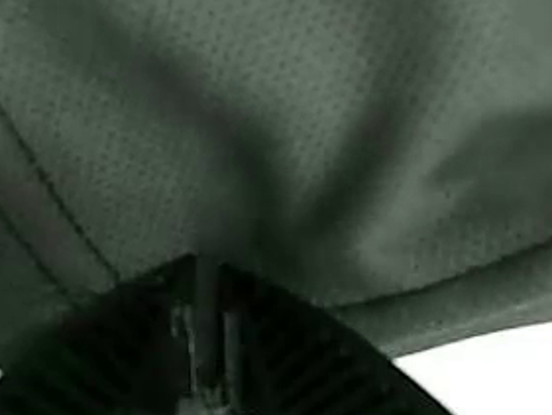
Query: What distance is the spot at (22, 67) from the camera at? Roughly is fine. Reply in plain English.
Result: Around 5 inches.
Query: What distance is the spot at (393, 292) from the camera at? Roughly is fine. Reply in plain English.
Result: Around 6 inches.
Query: What distance is the spot at (295, 174) from the camera at? Roughly is fine. Reply in plain English.
Result: Around 6 inches.
Query: What distance is the spot at (150, 77) from the camera at? Roughly is fine. Reply in plain English.
Result: Around 5 inches.
Query: What distance is the spot at (295, 321) from the camera at? Roughly is fine. Reply in plain English.
Result: Around 5 inches.
